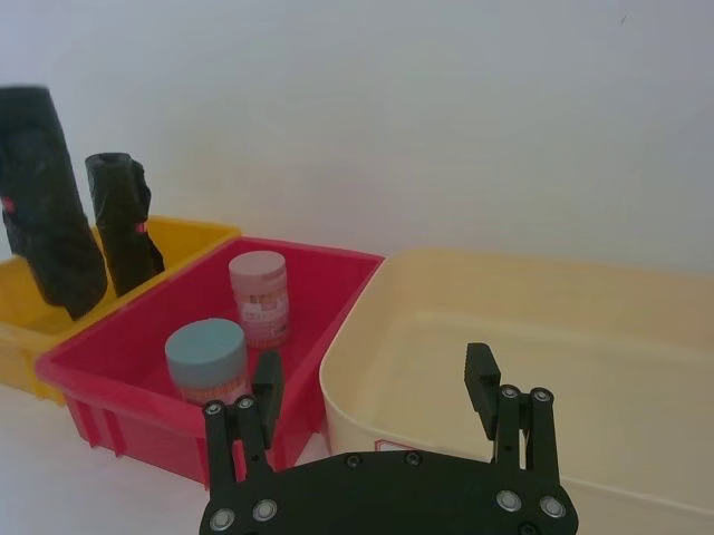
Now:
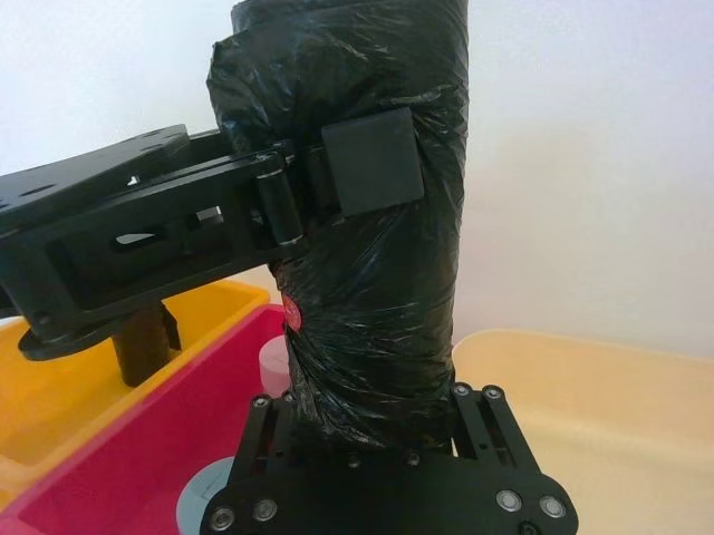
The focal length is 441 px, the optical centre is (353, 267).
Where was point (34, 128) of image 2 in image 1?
hidden
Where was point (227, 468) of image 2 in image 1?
[201, 326]
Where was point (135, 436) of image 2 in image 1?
[132, 323]
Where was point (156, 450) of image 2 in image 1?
[149, 339]
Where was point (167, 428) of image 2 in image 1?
[157, 323]
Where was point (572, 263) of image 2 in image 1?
[491, 197]
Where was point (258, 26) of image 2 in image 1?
moved
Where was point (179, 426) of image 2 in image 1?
[166, 324]
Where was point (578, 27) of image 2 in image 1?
out of view
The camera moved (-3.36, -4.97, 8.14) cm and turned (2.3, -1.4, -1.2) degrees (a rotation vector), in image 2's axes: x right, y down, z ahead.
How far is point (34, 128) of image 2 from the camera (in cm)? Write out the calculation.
Match in image 1: hidden, so can't triangulate
Depth ≈ 56.0 cm
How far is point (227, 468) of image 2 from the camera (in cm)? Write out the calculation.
Match in image 1: (201, 326)
Lens distortion: small
With the camera's turn undone = (201, 326) rotated by (-2.3, 1.4, 1.2) degrees = (211, 340)
Disparity in y = 340 − 468 = -128 px
Pixels from centre = 340 − 267 = 73 px
Depth = (focal length × move down − pixels from centre × move ahead) ÷ disparity = (441 × (-4.97) − 73 × 8.14) ÷ (-128) = (-2191.77 − 594.22) ÷ (-128) = -2785.99 ÷ (-128) = 21.8 cm
